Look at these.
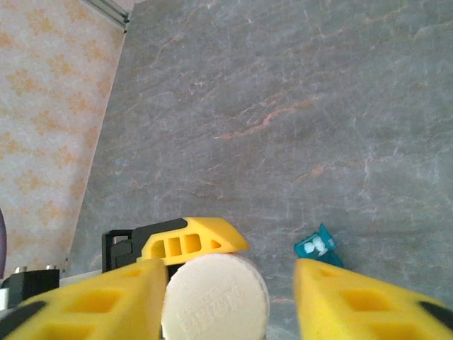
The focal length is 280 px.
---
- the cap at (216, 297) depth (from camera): 10.6 cm
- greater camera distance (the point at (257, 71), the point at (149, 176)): the point at (149, 176)
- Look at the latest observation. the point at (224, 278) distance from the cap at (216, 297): 0.8 cm
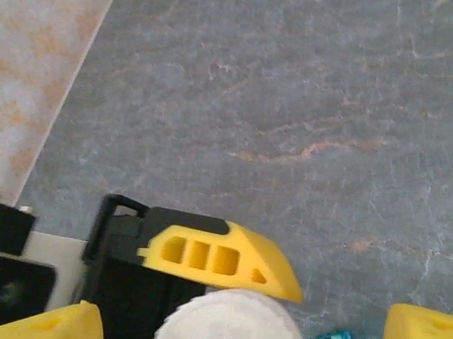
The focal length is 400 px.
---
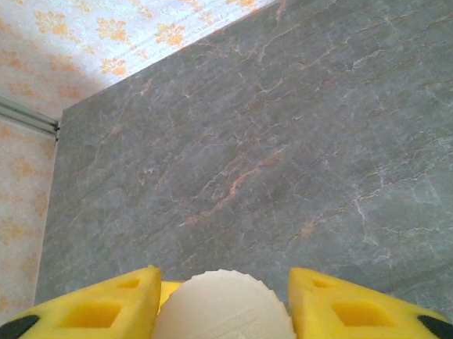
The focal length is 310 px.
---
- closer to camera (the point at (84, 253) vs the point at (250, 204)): the point at (250, 204)
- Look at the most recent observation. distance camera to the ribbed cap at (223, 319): 7.6 cm
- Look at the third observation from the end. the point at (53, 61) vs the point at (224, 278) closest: the point at (224, 278)
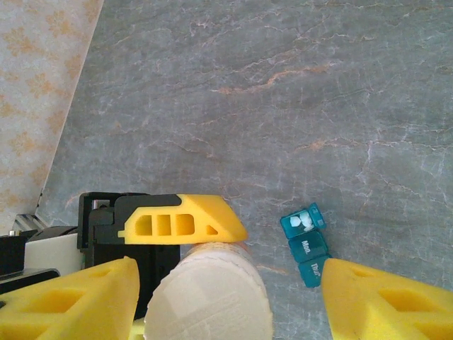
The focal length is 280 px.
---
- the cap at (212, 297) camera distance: 9.2 cm
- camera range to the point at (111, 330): 7.3 cm
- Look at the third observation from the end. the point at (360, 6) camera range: 43.4 cm
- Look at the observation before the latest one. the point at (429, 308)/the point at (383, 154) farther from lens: the point at (383, 154)
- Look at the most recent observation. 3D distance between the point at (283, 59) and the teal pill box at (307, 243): 24.7 cm
